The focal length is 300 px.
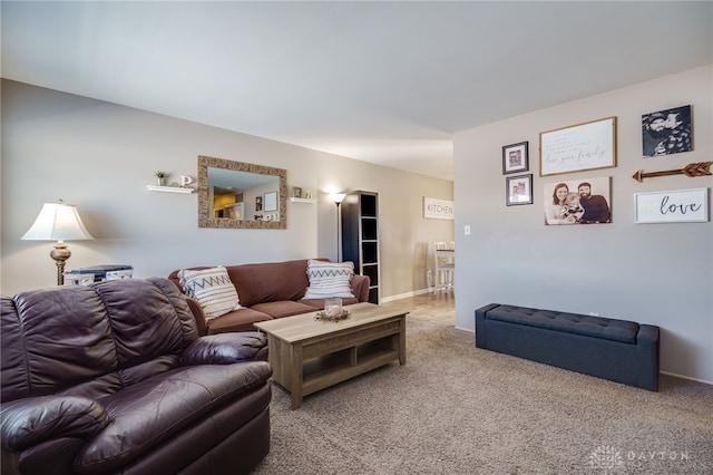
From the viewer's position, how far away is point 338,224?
4781 millimetres

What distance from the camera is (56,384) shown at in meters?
1.33

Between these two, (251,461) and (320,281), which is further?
(320,281)

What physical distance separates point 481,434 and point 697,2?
9.07ft

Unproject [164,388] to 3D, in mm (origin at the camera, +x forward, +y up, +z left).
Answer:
(1366, -677, 861)

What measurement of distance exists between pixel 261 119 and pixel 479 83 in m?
2.22

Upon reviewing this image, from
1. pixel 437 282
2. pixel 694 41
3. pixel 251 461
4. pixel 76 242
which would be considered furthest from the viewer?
pixel 437 282

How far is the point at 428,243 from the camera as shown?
20.7 ft

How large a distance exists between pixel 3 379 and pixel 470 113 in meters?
3.82

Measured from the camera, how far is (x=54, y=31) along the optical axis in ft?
6.23

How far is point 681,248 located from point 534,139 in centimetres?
155

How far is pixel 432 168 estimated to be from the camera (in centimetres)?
580

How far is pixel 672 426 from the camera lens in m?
1.82

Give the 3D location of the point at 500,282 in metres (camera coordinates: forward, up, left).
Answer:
(3.52, -0.52, -1.67)

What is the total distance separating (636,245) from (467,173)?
1.78m

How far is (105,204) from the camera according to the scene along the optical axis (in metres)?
2.83

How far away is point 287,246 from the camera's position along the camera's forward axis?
4156 mm

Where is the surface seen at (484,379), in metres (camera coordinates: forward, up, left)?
(2.46, -1.15, -1.03)

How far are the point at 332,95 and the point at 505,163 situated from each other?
81.5 inches

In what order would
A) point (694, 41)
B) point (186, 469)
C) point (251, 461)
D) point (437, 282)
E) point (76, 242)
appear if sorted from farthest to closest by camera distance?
point (437, 282) > point (76, 242) > point (694, 41) > point (251, 461) > point (186, 469)

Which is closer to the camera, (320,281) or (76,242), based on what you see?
(76,242)

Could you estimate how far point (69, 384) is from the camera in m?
1.38

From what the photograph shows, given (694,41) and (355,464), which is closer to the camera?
(355,464)
